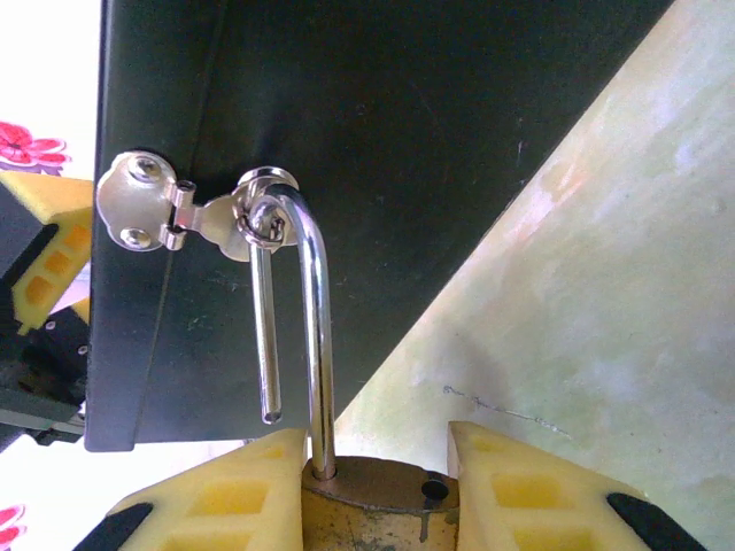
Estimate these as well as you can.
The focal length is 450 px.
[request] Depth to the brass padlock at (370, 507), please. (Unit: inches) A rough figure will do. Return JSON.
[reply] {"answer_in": 3}
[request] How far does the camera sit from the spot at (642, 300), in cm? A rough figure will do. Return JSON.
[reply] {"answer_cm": 8}
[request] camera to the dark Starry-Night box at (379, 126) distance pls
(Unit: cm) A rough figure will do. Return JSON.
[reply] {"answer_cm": 8}
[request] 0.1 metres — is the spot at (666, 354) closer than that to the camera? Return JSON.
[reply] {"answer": true}
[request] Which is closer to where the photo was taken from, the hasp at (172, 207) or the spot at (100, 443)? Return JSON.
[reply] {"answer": "hasp at (172, 207)"}
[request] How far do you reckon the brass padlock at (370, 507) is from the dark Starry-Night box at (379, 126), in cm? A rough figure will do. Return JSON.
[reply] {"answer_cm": 6}
